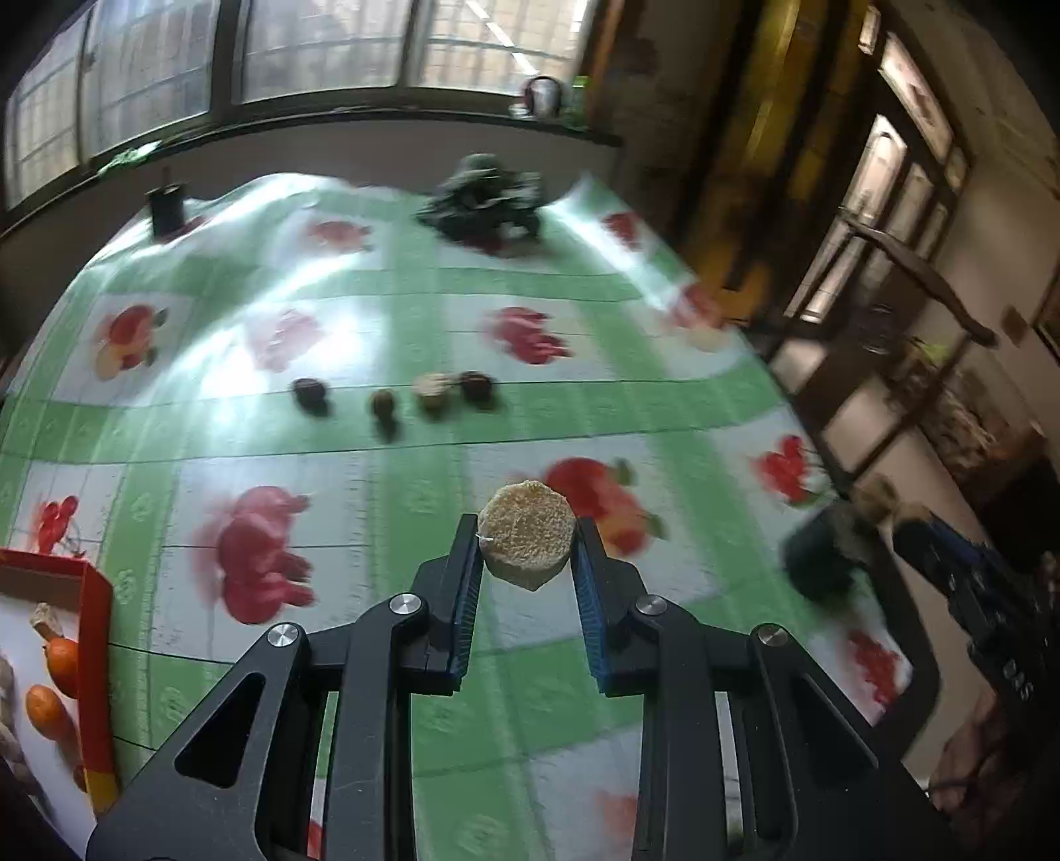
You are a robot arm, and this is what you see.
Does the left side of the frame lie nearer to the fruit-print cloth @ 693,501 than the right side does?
no
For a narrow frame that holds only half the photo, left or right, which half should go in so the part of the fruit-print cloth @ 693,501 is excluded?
left
